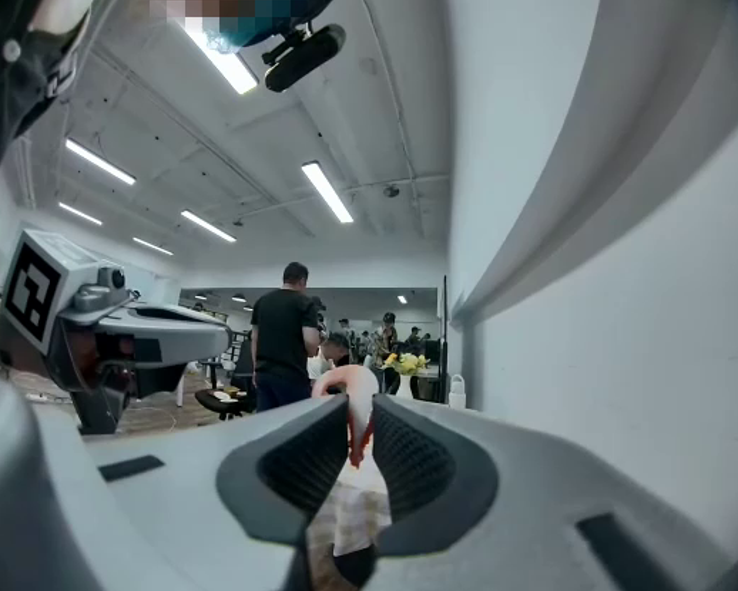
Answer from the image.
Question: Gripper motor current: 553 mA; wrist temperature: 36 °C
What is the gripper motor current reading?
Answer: The gripper motor current is 553 mA.

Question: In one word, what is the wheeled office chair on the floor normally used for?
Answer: Sitting

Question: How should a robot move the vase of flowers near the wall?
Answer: Gently, keeping it upright

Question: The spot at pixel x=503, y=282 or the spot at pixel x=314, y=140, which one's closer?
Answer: the spot at pixel x=503, y=282

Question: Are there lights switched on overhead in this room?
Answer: Yes, they are on

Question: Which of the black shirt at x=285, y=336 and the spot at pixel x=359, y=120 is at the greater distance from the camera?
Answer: the spot at pixel x=359, y=120

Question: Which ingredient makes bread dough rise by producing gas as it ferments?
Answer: Yeast

